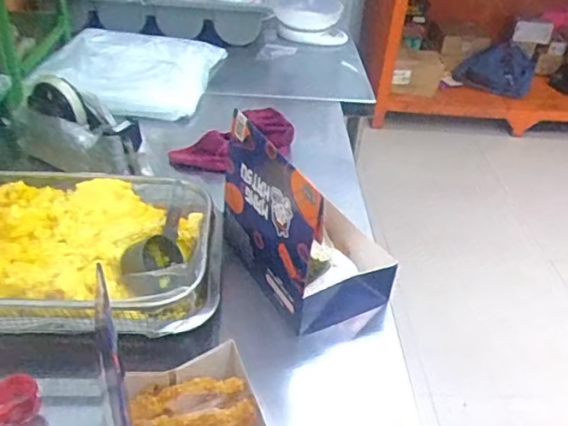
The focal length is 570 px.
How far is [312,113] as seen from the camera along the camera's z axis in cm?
112.5

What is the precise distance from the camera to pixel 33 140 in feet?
2.347

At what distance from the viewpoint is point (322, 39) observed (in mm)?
1265

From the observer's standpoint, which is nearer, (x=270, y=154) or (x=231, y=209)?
(x=270, y=154)

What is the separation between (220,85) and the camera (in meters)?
1.047

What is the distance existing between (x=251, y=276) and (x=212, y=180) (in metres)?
0.218

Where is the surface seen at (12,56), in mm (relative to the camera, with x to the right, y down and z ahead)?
(-412, -237, 859)

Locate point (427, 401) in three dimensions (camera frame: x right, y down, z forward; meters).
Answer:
(0.512, 0.674, 2.024)

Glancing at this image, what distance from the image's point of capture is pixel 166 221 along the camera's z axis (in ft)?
1.971

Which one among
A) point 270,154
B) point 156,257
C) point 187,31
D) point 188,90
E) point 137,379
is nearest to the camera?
point 137,379

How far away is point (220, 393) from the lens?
425 millimetres

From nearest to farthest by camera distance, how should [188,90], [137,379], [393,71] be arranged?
1. [137,379]
2. [188,90]
3. [393,71]

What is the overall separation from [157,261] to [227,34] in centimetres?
68.5

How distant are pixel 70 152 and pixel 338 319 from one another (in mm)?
387

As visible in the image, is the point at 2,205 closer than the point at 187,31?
Yes

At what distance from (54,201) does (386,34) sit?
241.8cm

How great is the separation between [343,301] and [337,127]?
2.362ft

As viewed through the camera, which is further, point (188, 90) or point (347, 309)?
point (188, 90)

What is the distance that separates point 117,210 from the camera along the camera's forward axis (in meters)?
0.599

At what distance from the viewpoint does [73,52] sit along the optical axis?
3.169ft

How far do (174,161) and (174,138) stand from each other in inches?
5.58

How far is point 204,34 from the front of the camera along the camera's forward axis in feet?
3.707

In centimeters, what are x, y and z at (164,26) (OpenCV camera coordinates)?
(-23.6, -36.8, 111.9)
